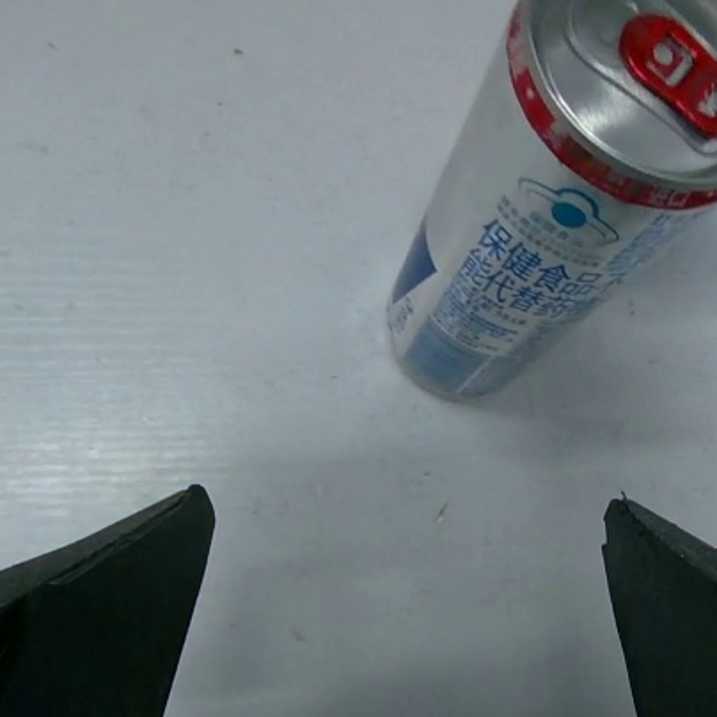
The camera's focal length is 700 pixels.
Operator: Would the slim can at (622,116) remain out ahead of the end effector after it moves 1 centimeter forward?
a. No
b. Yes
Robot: b
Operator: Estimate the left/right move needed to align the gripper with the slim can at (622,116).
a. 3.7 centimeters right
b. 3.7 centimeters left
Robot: a
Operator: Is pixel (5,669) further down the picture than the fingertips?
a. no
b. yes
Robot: b
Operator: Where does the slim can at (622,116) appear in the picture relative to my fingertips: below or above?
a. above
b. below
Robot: a
